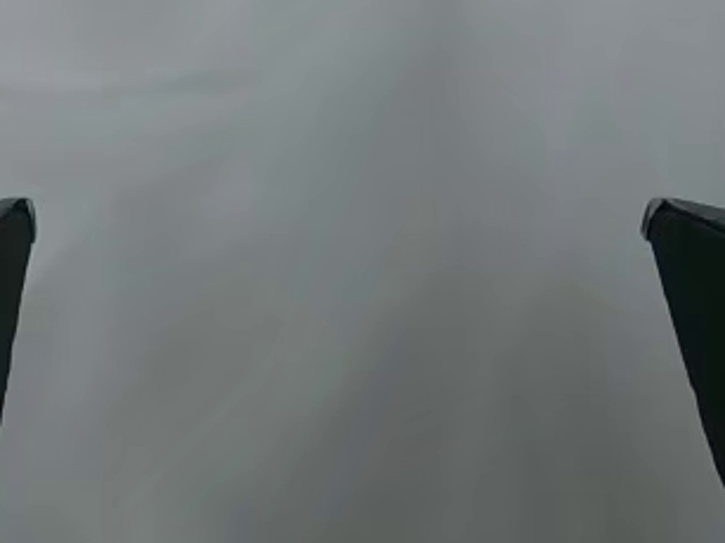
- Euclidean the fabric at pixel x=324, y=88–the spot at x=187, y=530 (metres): 0.069
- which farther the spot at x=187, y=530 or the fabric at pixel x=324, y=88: fabric at pixel x=324, y=88
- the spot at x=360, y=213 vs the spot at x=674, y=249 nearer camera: spot at x=674, y=249
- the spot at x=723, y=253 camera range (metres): 0.094
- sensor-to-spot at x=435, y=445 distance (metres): 0.121
